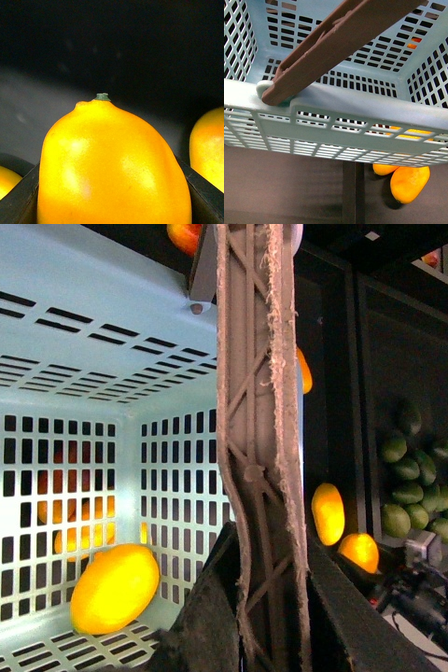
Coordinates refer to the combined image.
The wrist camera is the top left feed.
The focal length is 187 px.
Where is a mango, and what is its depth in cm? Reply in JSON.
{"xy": [113, 163], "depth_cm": 6.3}
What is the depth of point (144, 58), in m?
0.28
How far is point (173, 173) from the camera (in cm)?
6.9
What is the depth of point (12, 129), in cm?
26.7
